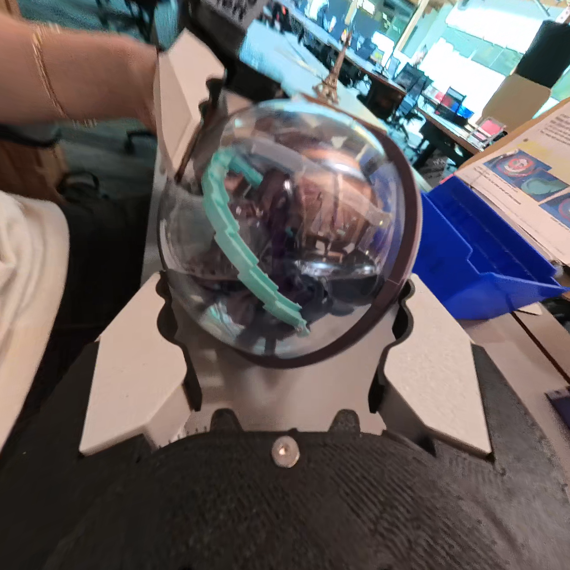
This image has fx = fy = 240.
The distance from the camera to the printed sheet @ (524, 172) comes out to sixteen inches.
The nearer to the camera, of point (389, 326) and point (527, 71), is point (389, 326).
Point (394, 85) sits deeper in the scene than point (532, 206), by one hundred inches.
